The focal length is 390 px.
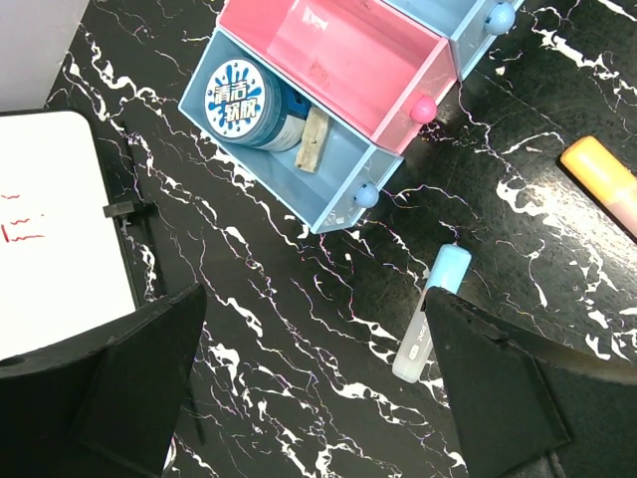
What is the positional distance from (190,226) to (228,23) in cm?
20.4

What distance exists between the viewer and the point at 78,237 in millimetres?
415

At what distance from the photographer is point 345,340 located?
353mm

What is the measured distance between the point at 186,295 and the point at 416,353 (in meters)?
0.23

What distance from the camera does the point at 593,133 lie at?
0.27 m

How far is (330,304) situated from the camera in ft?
1.17

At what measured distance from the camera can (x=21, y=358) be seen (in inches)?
3.00

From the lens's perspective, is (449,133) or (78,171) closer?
(449,133)

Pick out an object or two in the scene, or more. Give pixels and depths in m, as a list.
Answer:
- small eraser (314, 139): 0.335 m
- desk (299, 329): 0.372 m
- grey marker (418, 339): 0.311 m
- round blue tub (239, 100): 0.297 m

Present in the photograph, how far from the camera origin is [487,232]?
0.30 meters

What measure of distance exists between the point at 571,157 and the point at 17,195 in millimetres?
507

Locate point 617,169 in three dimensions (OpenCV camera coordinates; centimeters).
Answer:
(19.5, -4.8, 25.2)

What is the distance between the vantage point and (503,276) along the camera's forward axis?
298 millimetres

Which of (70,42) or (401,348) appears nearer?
(401,348)

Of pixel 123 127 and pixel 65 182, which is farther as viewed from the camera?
pixel 123 127

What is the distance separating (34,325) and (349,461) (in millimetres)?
340

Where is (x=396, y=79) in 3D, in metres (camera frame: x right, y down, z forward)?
(0.063, -0.134, 0.317)

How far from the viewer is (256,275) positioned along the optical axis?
0.39 metres
